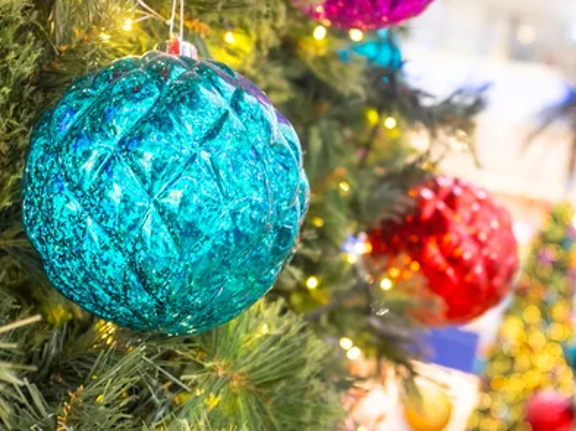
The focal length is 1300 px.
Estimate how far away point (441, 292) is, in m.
1.409
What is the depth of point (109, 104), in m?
1.022
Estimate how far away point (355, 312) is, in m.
1.376
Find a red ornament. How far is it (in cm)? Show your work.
Location: (452, 248)
Opposite edges: (411, 191), (494, 305)
Span in the image = √((494 - 411)² + (305 - 191)²) = 141 px
Real span ≈ 15.3 cm
Depth = focal length × real span / span in the image = 1300 × 15.3 / 141 = 141.1 cm
